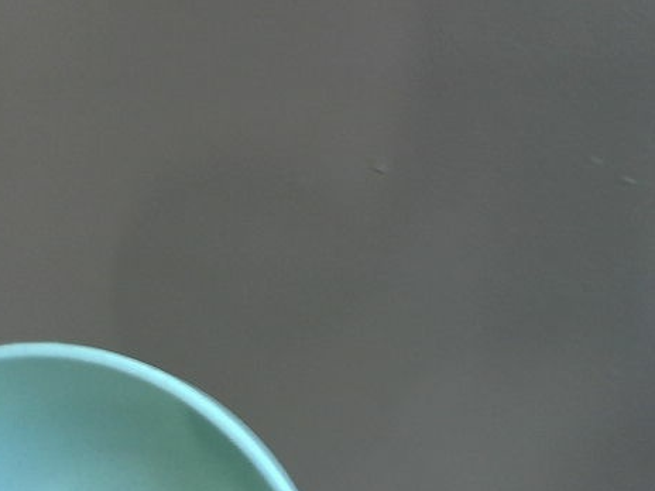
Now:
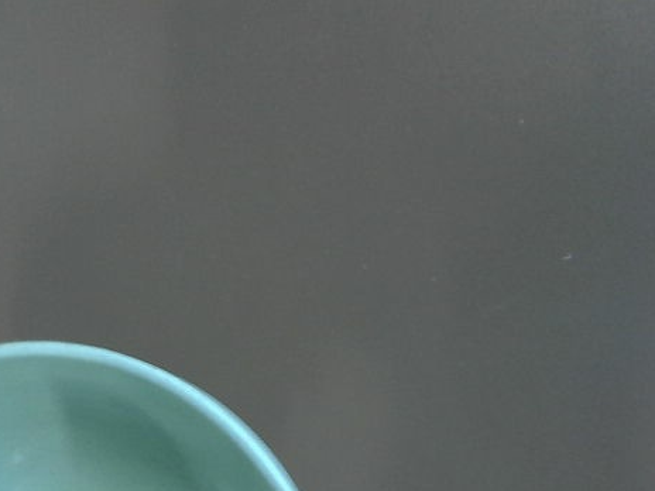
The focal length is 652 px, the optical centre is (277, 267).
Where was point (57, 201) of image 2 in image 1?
out of view
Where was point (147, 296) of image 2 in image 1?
out of view
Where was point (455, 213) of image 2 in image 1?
out of view
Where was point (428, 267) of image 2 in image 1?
out of view
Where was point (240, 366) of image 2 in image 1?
out of view
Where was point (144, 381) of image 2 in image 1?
moved
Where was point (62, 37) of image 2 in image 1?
out of view
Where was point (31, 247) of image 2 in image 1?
out of view
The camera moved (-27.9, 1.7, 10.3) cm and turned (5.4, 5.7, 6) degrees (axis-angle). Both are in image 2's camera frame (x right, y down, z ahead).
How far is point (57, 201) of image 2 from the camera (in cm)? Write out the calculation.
Same point in image 1: out of view, so can't triangulate
Depth ~ 32.4 cm
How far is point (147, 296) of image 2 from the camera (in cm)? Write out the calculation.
Same point in image 1: out of view, so can't triangulate
Depth ~ 30.4 cm
